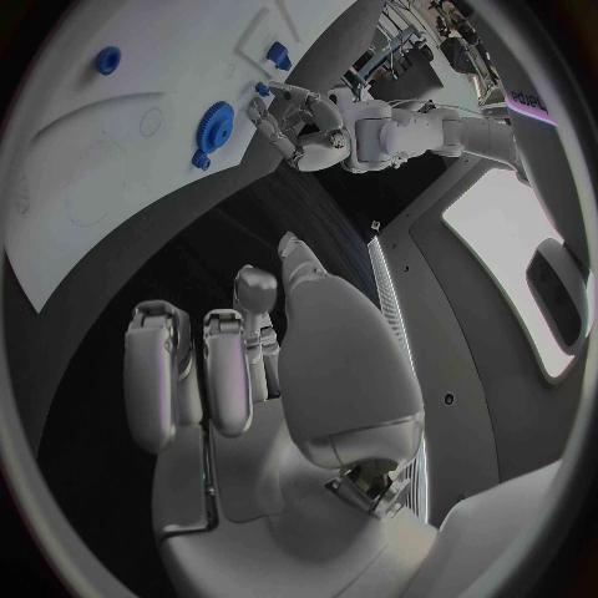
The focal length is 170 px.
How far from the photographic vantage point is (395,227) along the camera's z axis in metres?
2.567

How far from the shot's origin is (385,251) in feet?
8.431

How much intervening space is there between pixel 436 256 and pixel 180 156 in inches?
101.76

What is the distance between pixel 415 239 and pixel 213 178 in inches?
108.94

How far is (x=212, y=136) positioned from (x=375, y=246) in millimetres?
3157

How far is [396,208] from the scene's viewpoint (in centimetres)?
257.0

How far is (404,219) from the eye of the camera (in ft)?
8.048

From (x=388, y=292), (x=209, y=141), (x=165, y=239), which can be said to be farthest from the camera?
(x=388, y=292)

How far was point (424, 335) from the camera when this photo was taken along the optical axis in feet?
4.990

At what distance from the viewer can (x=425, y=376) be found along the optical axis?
1333 millimetres

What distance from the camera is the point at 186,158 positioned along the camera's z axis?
161mm

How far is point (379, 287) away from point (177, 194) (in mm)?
2642

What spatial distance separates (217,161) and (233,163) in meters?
0.073

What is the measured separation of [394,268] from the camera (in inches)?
89.48

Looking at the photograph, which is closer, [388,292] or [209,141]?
[209,141]

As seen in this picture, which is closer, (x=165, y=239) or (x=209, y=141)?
(x=209, y=141)

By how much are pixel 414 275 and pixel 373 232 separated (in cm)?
125.2

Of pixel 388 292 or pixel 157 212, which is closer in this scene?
pixel 157 212

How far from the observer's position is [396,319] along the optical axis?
1.910 m

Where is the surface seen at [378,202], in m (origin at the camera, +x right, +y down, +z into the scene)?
(1.469, -1.353, 2.552)

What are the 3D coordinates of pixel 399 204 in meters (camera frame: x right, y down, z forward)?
(1.901, -1.361, 2.517)

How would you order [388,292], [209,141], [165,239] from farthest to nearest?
[388,292] → [165,239] → [209,141]

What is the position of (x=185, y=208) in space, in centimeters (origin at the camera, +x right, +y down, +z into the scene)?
(-20.1, -13.2, 25.3)
